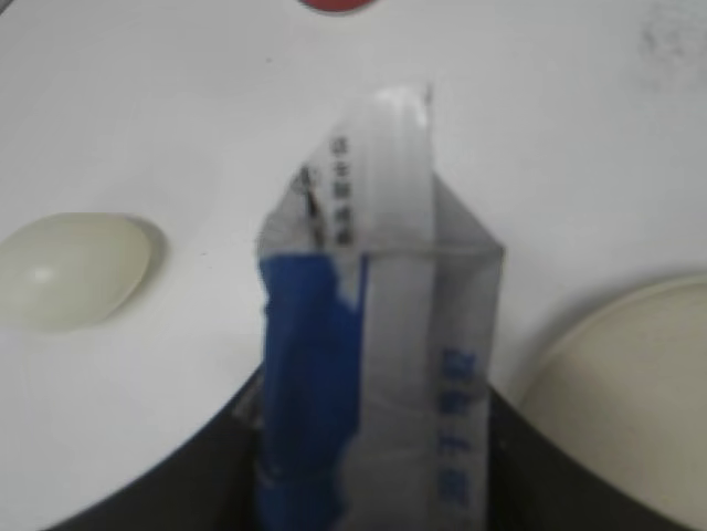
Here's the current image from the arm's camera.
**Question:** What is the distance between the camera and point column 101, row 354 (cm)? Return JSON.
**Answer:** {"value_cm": 24.2}

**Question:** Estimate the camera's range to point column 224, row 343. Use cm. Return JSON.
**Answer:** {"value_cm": 24.1}

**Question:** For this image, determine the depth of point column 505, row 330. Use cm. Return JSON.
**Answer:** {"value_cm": 24.0}

